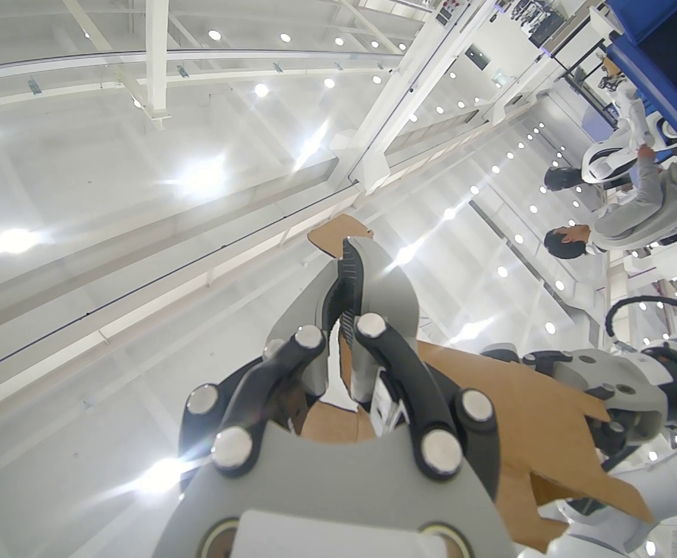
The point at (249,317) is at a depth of 4499 millimetres.
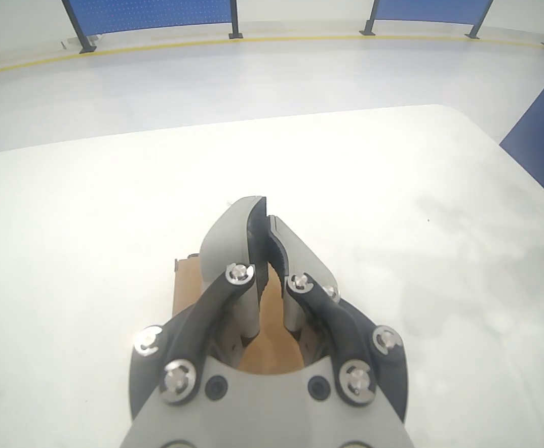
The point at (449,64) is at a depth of 2227 millimetres.
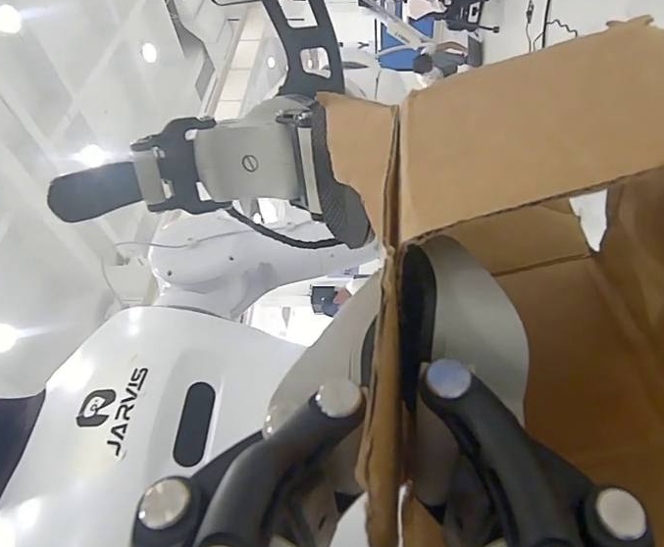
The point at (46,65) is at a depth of 4039 millimetres.
